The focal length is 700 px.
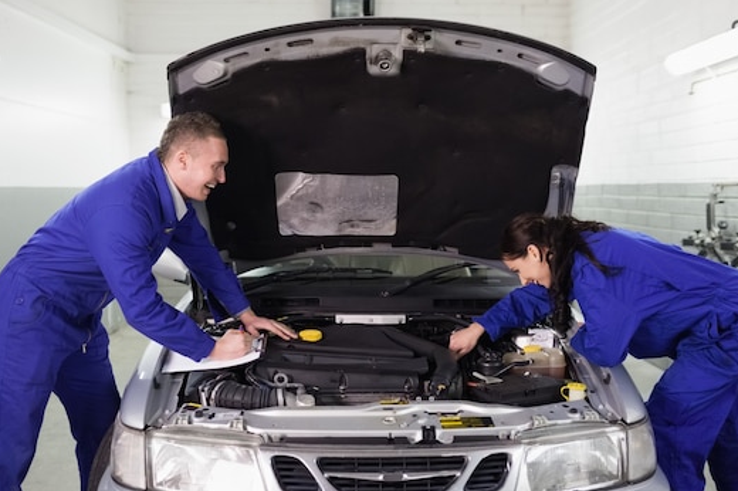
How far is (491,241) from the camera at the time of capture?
2.97m

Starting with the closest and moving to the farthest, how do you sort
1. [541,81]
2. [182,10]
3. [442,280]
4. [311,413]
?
[311,413] → [541,81] → [442,280] → [182,10]

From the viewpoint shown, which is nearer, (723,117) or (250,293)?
(250,293)

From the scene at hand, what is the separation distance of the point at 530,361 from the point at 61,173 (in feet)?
17.2

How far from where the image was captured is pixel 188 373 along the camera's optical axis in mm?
2382

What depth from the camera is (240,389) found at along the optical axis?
7.29 feet

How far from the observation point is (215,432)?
1.94 metres

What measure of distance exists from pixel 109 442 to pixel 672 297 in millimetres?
1859

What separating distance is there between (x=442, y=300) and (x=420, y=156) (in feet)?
1.88

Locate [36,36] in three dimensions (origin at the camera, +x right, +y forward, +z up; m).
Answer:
(-2.74, 5.85, 1.72)

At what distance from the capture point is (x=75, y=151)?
6.70 metres

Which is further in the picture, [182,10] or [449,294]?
[182,10]

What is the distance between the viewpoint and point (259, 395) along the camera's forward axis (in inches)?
86.7

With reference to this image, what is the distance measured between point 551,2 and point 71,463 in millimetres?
6809

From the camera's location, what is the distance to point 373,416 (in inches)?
79.3

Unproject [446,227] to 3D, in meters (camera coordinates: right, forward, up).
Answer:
(0.33, 2.98, 0.08)

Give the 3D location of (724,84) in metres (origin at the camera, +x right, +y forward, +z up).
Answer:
(2.40, 4.68, 1.09)

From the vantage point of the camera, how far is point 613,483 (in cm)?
197

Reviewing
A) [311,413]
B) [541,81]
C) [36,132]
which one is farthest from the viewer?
[36,132]

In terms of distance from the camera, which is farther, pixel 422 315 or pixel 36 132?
pixel 36 132

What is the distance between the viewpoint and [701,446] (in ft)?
7.91

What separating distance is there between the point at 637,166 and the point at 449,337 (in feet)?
13.8

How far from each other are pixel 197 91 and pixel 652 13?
4628 millimetres
